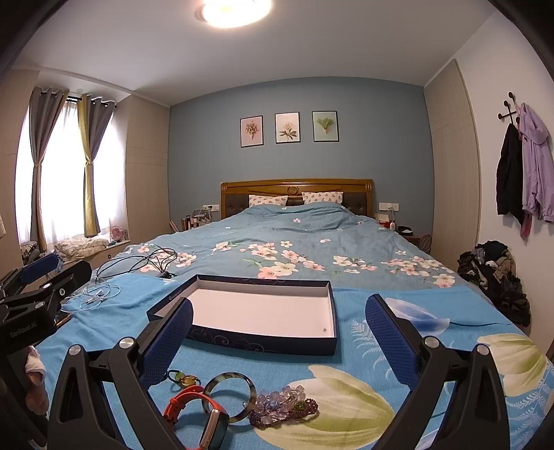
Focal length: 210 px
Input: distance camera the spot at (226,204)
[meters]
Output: Its depth is about 2.560 meters.
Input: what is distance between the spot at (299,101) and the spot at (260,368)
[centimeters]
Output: Just about 271.1 centimeters.
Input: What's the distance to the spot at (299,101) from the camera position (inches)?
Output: That's 86.3 inches.
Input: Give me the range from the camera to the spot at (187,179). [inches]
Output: Its depth is about 107.3 inches.
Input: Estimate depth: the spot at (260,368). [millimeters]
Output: Roughly 232 millimeters.
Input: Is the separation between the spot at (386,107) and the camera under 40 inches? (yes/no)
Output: no
